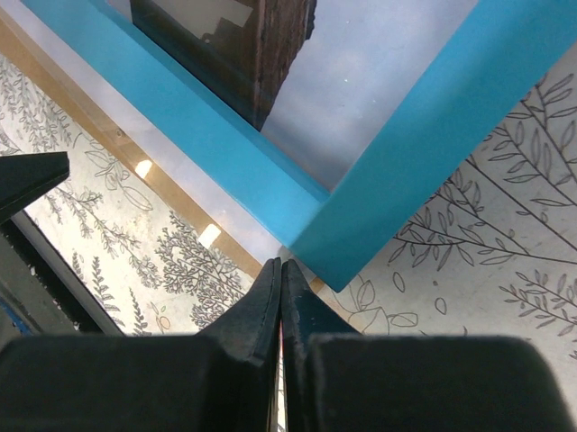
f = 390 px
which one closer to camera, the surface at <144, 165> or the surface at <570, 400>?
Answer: surface at <570, 400>
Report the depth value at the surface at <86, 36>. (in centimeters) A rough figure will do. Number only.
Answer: 14
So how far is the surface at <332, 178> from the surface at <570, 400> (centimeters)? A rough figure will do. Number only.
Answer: 10
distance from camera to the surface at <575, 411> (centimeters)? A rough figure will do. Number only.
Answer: 12
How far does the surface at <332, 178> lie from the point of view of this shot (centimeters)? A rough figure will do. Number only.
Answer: 13
